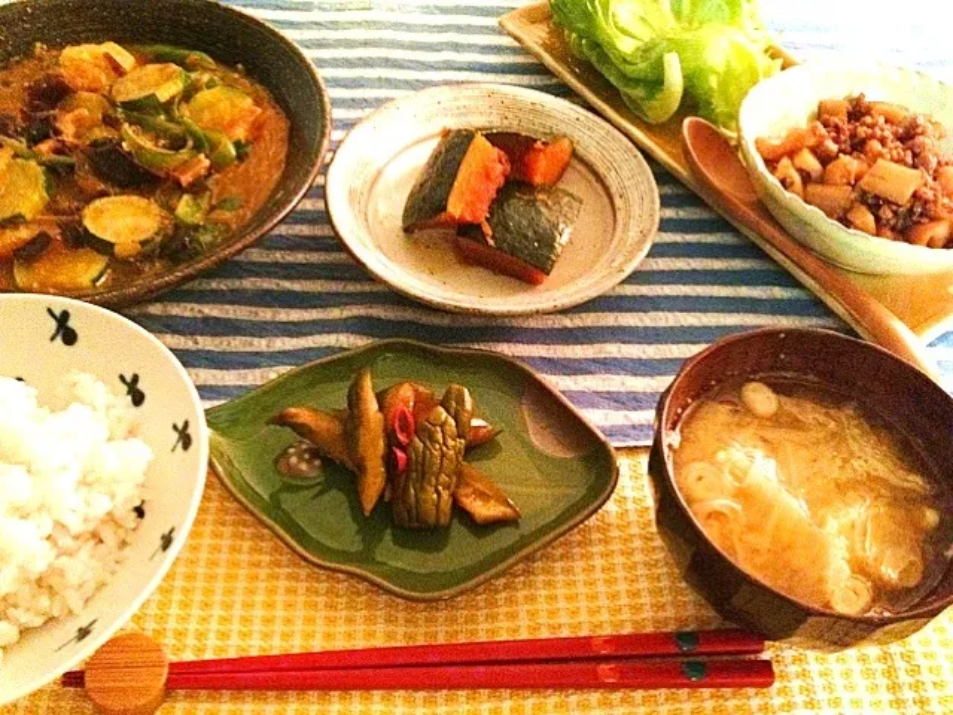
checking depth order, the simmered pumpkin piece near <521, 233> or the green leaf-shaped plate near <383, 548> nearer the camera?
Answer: green leaf-shaped plate
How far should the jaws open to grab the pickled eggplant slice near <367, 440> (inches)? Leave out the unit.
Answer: 0.5
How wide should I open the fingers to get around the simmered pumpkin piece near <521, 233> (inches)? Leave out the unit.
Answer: 1.5
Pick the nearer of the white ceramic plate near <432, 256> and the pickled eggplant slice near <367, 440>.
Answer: pickled eggplant slice
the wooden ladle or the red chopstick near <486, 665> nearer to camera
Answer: red chopstick
